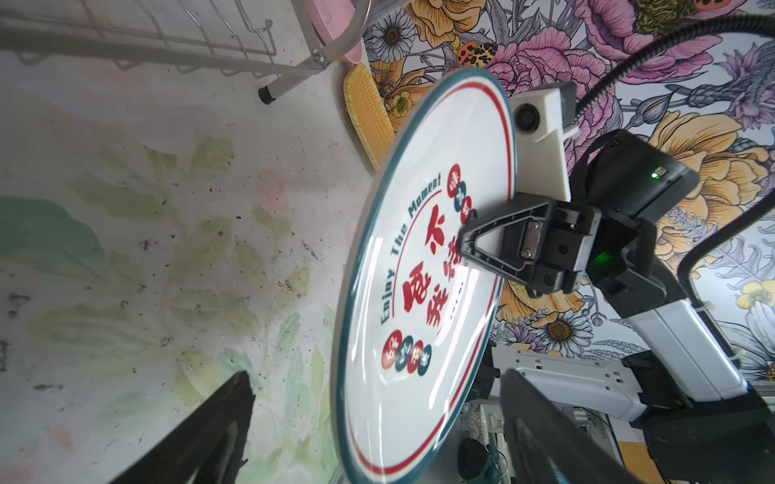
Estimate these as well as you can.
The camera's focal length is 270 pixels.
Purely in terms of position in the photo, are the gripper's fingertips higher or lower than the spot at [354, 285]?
The gripper's fingertips are lower in the photo.
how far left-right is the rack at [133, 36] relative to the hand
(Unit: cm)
16.8 cm to the left, roughly.
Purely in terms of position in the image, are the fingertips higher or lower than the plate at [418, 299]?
In the image, the fingertips appear lower than the plate at [418, 299].
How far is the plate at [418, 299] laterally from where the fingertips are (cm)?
About 2.3 cm to the right.
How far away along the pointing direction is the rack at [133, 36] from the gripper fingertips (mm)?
168 mm forward.
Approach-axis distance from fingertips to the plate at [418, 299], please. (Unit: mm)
Looks like 54 mm.
